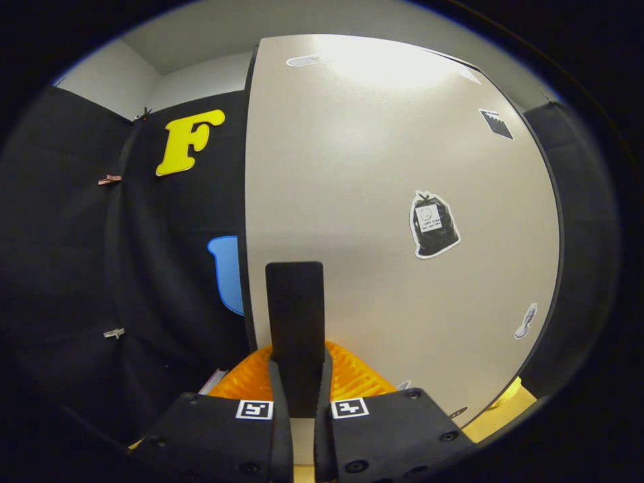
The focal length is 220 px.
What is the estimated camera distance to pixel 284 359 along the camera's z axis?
0.337 feet

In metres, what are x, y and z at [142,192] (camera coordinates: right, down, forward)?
(-0.623, -0.207, 0.544)

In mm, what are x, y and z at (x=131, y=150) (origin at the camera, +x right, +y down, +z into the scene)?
(-743, -430, 526)

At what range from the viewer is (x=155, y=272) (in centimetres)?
54.6

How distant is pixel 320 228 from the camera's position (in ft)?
0.461

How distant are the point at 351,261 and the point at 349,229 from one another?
0.024m

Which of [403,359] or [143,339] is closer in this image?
[403,359]

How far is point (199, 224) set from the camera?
1.989 ft

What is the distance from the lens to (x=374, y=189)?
0.466ft

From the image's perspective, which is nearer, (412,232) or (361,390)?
(361,390)

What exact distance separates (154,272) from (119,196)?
1.181 feet

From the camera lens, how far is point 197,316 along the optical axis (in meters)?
0.589

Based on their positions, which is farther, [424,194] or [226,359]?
[226,359]

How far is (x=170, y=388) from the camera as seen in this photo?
524 millimetres

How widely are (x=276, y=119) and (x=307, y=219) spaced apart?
9.7 cm

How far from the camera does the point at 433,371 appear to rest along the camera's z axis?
14.3 centimetres

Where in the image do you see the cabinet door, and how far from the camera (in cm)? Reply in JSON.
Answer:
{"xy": [396, 168], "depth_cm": 14.3}

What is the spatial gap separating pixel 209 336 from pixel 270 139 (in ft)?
2.412
